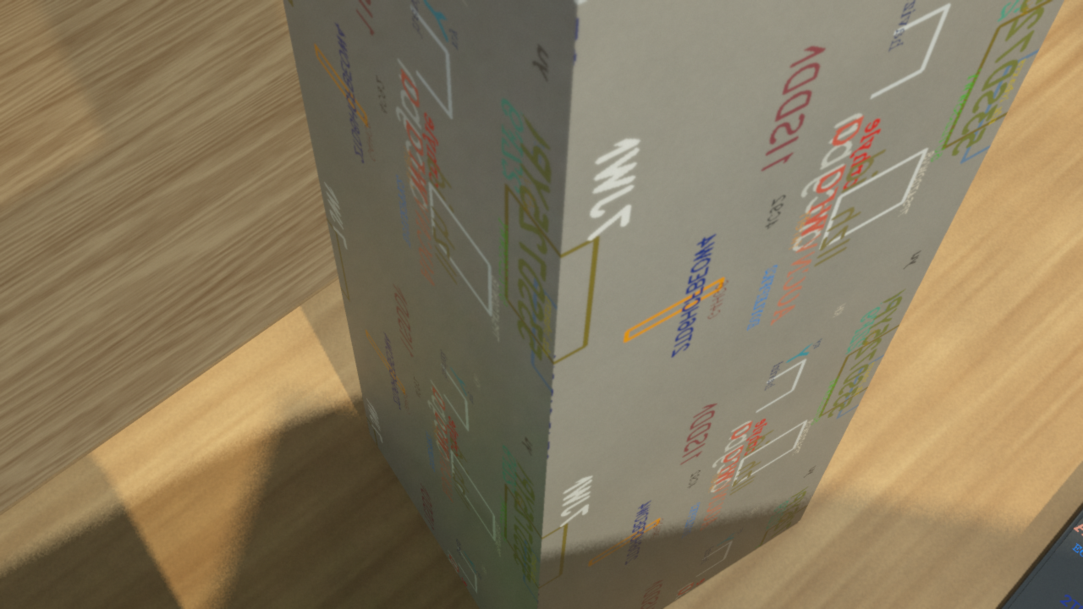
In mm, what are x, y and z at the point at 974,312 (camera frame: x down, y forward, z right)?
(2, 347, 115)

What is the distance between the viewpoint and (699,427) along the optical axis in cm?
21.5

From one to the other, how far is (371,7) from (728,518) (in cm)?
15.2

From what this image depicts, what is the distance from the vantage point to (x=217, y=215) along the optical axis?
1.095 metres

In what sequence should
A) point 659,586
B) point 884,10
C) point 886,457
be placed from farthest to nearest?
point 886,457, point 659,586, point 884,10

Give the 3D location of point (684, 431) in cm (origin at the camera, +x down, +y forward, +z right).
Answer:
(2.1, 21.2, 2.3)

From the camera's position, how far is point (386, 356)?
0.842 ft

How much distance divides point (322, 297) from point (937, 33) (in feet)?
0.723

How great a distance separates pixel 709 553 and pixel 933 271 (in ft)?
0.377

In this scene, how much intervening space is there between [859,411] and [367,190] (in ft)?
0.561

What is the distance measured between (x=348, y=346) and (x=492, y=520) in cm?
10.9

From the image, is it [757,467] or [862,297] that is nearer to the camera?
[862,297]

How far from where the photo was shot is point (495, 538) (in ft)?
0.808

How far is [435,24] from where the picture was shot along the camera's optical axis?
142 millimetres

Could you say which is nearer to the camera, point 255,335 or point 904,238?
point 904,238

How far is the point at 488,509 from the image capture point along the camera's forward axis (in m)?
0.239

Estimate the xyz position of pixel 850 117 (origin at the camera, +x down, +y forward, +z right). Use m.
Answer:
(-0.022, 0.156, 0.037)

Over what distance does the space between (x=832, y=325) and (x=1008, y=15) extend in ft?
0.219

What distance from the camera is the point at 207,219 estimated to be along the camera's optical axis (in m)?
1.092

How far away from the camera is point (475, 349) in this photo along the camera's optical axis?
193mm

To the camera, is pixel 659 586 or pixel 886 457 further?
pixel 886 457

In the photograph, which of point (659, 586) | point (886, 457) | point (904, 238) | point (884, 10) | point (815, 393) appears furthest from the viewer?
point (886, 457)

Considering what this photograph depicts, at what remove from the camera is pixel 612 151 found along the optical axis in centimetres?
13.1
